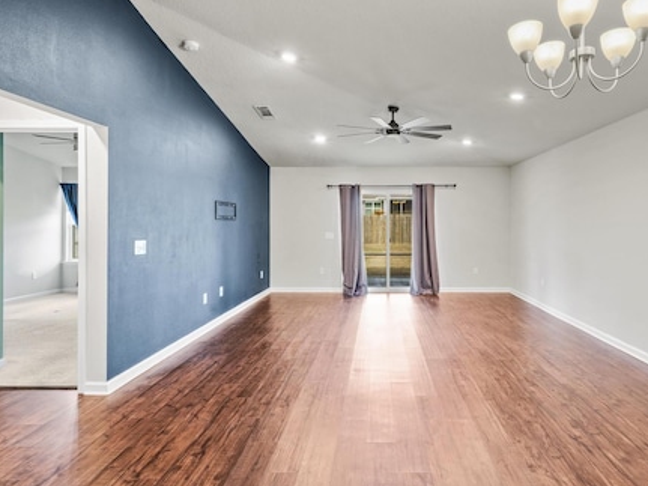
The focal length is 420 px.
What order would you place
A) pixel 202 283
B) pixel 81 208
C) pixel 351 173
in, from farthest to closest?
pixel 351 173 > pixel 202 283 > pixel 81 208

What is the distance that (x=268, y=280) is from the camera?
813 cm

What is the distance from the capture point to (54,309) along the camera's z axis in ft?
23.4

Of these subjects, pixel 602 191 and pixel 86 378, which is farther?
pixel 602 191

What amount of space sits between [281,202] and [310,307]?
2.37 meters

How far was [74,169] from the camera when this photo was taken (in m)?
9.20

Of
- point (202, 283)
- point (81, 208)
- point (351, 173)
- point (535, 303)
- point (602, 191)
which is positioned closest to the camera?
point (81, 208)

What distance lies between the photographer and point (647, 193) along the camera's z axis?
3.56 m

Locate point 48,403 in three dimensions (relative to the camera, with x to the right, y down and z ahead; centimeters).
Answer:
(-193, 113, 342)

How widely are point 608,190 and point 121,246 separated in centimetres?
478

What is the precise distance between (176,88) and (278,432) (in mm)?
3451

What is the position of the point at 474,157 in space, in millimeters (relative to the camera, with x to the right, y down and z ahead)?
(2599, -1478, 6880)

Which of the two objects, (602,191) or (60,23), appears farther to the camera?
(602,191)

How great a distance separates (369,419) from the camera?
9.41ft

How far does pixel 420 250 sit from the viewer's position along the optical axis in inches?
301

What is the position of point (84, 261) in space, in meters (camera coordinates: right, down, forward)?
(-1.81, 0.12, 3.56)

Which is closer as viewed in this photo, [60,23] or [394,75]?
[60,23]

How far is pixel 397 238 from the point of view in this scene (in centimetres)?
805

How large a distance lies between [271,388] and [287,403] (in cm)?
33

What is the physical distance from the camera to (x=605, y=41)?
1.55 meters

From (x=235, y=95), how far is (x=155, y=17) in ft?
4.59

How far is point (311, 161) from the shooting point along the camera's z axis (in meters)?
7.62

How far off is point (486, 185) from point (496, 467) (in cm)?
609
